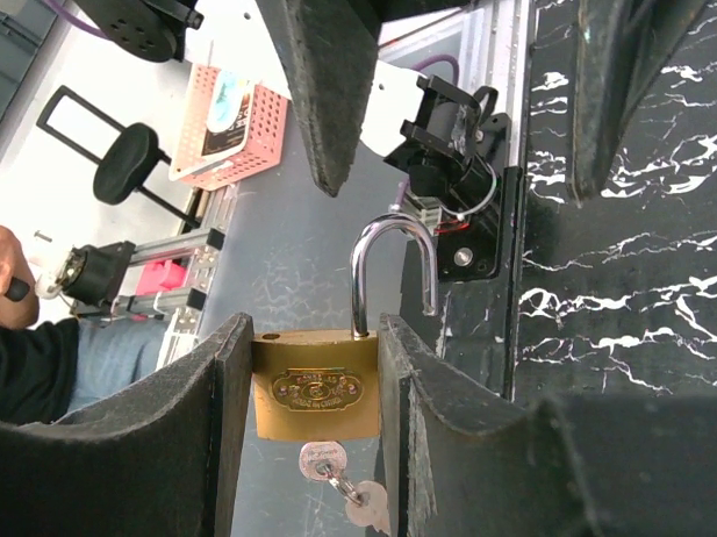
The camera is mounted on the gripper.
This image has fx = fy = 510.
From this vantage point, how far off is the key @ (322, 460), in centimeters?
Somewhere near 15.4 centimeters.
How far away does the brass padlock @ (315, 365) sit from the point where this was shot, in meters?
Roughly 0.142 meters.
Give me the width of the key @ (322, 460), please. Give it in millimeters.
I'd say 15 millimeters.
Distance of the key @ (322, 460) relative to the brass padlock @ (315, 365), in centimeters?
I get 3.4 centimeters.
